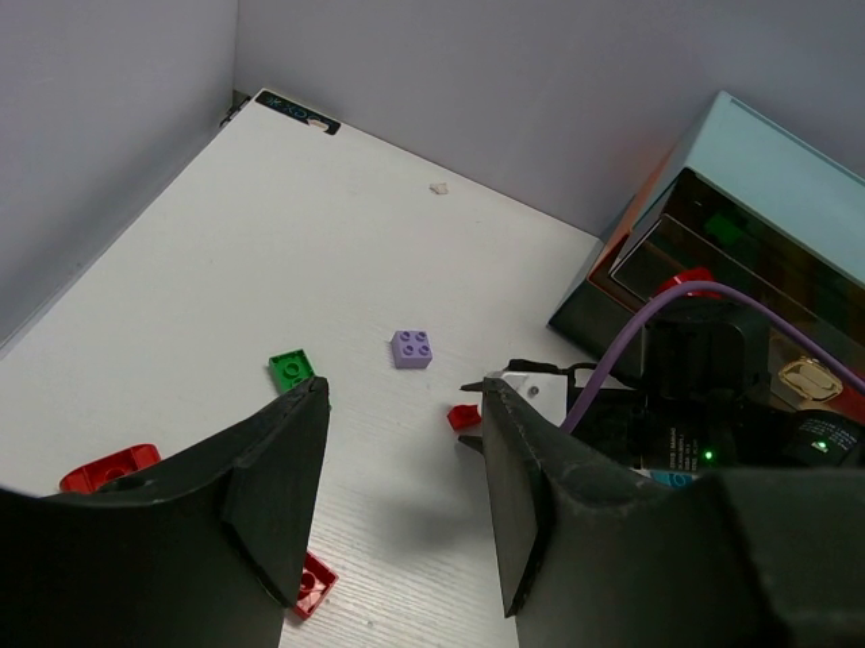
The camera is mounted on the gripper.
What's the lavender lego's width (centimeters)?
about 3.6 cm

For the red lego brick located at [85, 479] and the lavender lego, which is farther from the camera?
the lavender lego

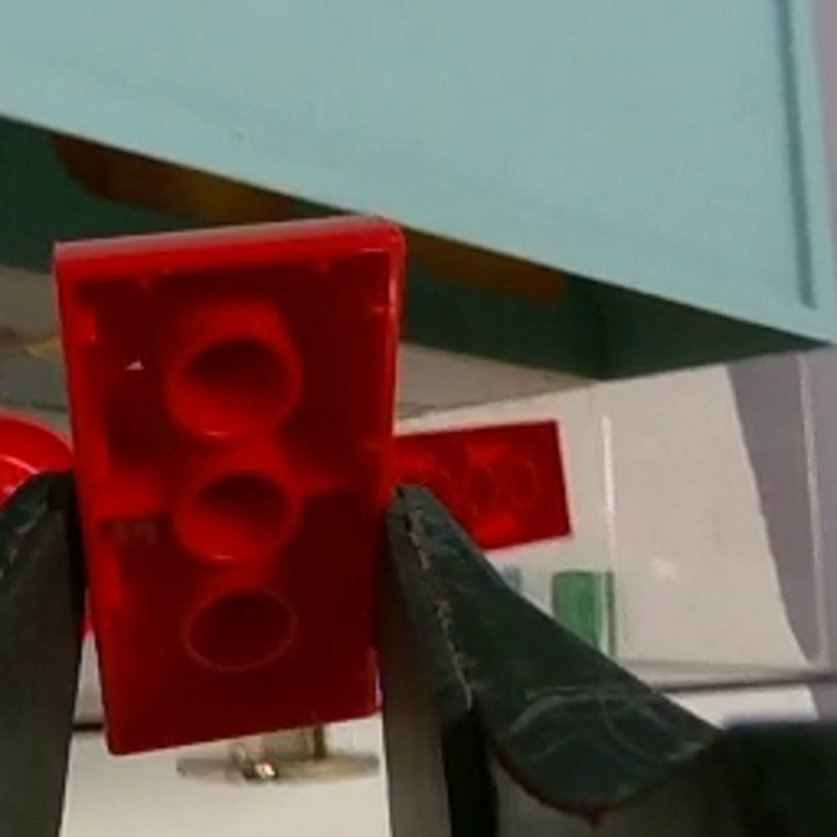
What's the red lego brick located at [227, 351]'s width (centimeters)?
about 3.2 cm

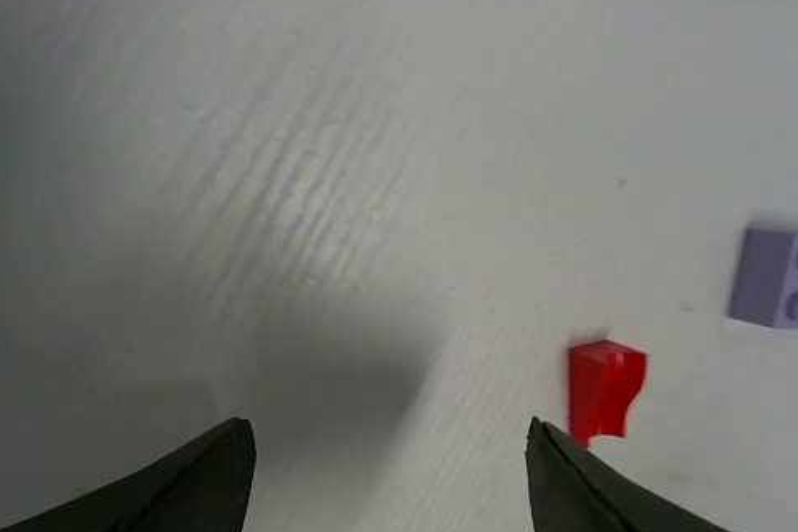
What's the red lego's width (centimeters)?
about 2.1 cm

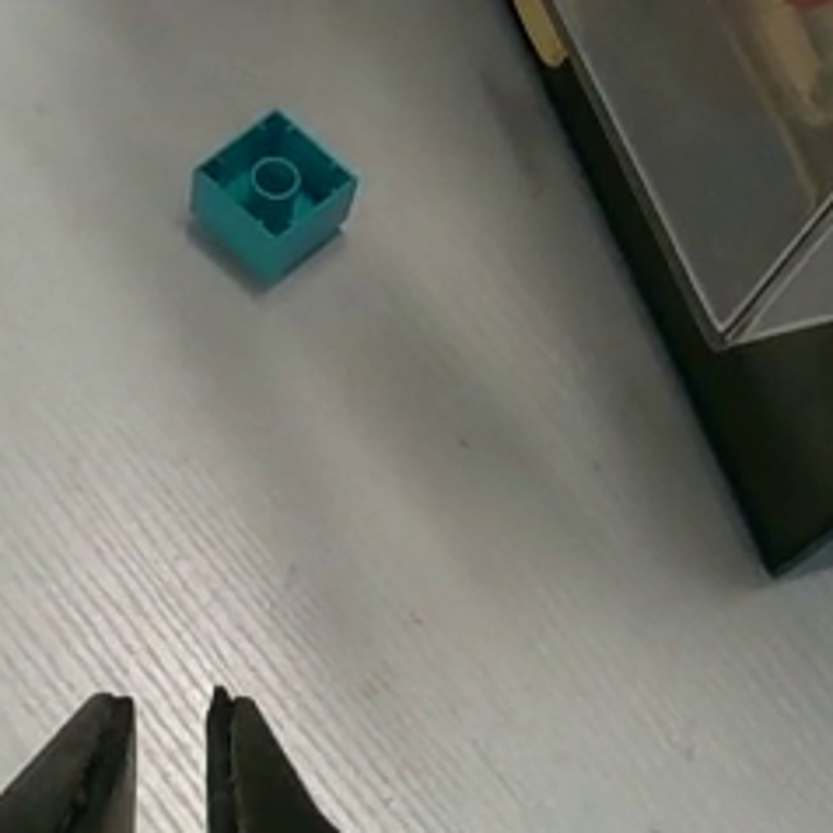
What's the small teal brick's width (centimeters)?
about 3.9 cm

